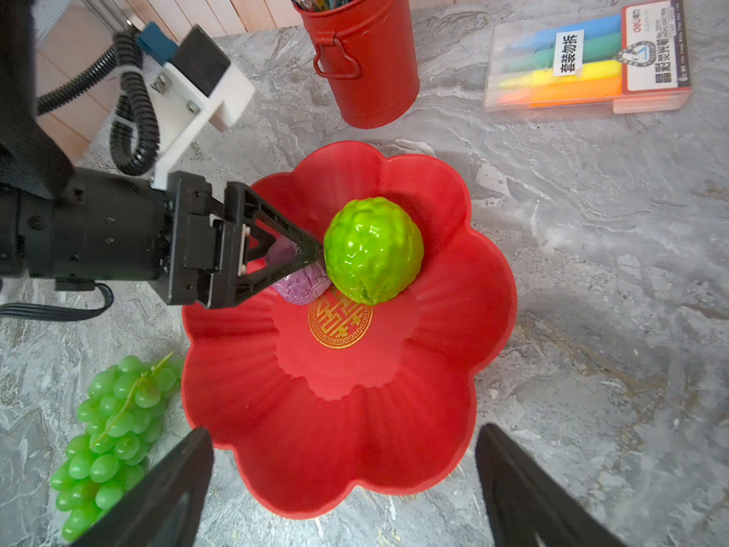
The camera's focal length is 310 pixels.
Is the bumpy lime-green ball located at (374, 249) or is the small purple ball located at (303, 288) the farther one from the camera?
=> small purple ball
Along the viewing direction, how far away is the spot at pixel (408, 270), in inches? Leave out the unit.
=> 8.5
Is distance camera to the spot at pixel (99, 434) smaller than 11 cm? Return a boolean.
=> False
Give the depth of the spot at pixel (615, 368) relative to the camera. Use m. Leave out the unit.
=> 0.203
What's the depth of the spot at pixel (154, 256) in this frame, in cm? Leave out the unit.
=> 15.8
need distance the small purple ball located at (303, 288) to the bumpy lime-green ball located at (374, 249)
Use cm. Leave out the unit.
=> 7.4
